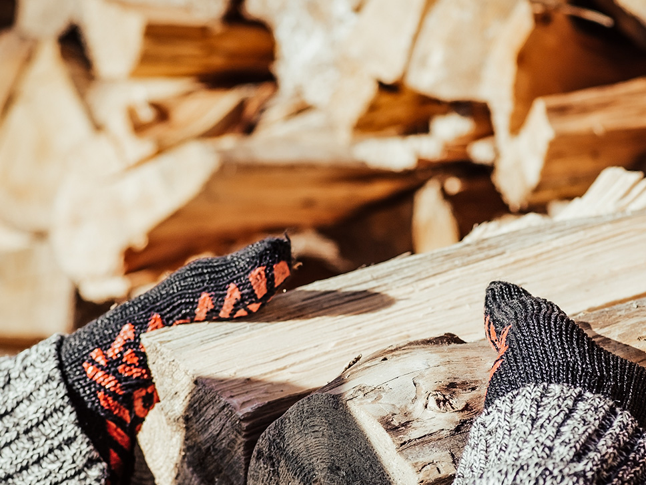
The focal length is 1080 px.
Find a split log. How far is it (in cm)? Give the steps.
Location: (273, 199)
Edge pixels: (151, 232), (430, 171)
Span in the image = √((430 - 151)² + (232 - 171)²) = 286 px
Actual span ≈ 24.0 cm
Depth = focal length · actual span / span in the image = 1080 · 24.0 / 286 = 90.6 cm
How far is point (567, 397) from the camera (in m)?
0.380
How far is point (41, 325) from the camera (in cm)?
117.8
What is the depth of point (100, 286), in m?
1.022
